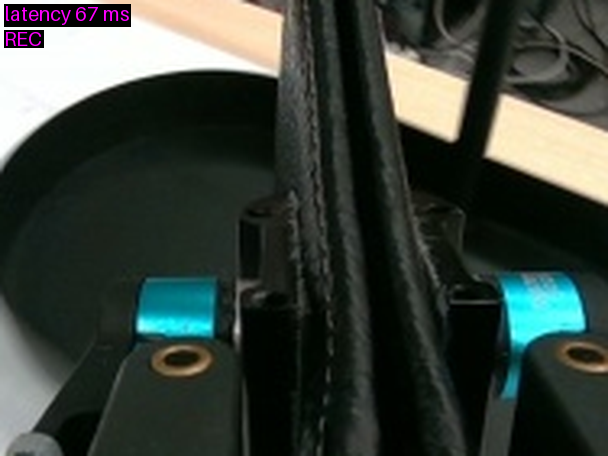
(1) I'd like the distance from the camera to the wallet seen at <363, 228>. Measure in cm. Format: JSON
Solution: {"estimate_cm": 9.5}
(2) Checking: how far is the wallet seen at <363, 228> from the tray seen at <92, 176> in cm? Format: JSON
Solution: {"estimate_cm": 22.2}
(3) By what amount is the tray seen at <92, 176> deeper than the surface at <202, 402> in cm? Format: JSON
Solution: {"estimate_cm": 22.8}
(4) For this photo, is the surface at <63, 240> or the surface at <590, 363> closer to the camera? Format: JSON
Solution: {"estimate": "surface at <590, 363>"}
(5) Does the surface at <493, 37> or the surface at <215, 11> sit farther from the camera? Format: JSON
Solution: {"estimate": "surface at <215, 11>"}
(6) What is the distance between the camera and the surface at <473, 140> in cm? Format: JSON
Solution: {"estimate_cm": 24.9}
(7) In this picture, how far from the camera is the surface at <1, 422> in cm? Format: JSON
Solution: {"estimate_cm": 21.8}
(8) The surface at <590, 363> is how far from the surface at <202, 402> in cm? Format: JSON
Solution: {"estimate_cm": 4.1}
